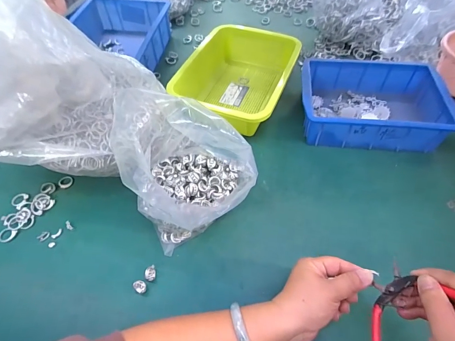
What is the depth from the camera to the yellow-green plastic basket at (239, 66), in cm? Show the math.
Edge pixels: (293, 37), (238, 132)
True span parallel to the image plane ~ 22.3 cm
Apparent span = sqrt((293 - 238)**2 + (132 - 37)**2) = 110 px
Focal length ~ 300 px
Distance = focal length * true span / apparent span = 300 * 22.3 / 110 = 60.8 cm
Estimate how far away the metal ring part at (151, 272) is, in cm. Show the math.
Edge pixels: (152, 264), (152, 281)
True span parallel to the image plane ~ 2.3 cm
Apparent span = 281 - 264 = 17 px
Distance = focal length * true span / apparent span = 300 * 2.3 / 17 = 40.6 cm
